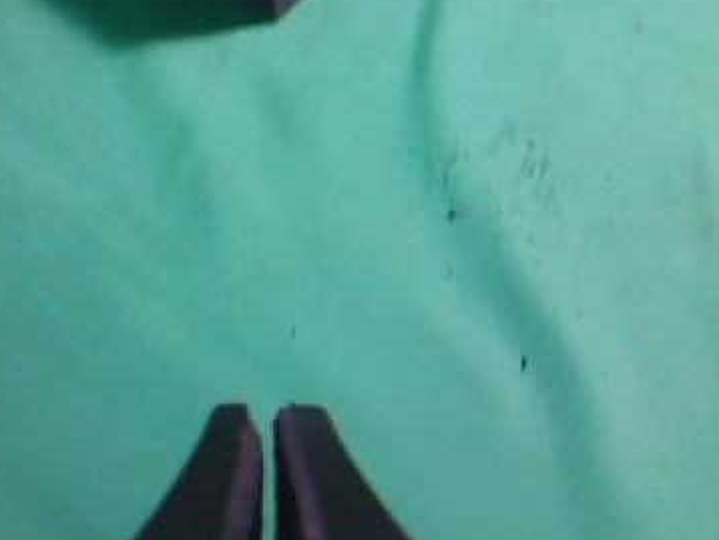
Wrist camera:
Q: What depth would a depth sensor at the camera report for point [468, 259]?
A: approx. 393 millimetres
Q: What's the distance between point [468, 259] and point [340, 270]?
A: approx. 50 millimetres
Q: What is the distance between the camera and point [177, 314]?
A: approx. 384 millimetres
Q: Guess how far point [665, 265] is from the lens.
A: approx. 391 millimetres
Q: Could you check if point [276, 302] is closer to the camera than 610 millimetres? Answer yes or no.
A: yes
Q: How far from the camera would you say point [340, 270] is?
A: approx. 392 millimetres
